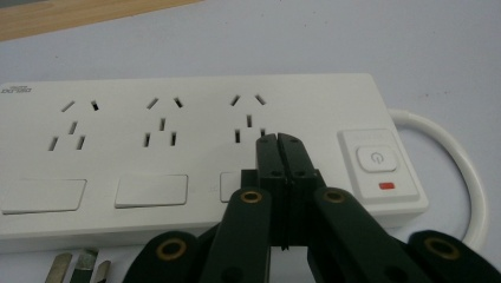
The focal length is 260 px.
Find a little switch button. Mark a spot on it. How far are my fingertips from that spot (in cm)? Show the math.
Where the fingertips would meet: pixel (272, 158), depth: about 11.4 cm
Little switch button: pixel (376, 156), depth: about 12.0 cm
Forward = object depth - fingertip depth = 12.0 - 11.4 = 0.6 cm
Right of the fingertips: about 5.0 cm
Down from the fingertips: about -0.1 cm
Total distance = sqrt(forward^2 + right^2 + down^2) = sqrt(0.6^2 + 5.0^2 + (-0.1)^2) = 5.0 cm
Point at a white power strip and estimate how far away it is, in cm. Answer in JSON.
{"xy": [125, 151], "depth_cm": 12.0}
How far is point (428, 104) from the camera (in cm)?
17.5
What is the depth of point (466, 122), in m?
0.168
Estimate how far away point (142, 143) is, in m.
0.123
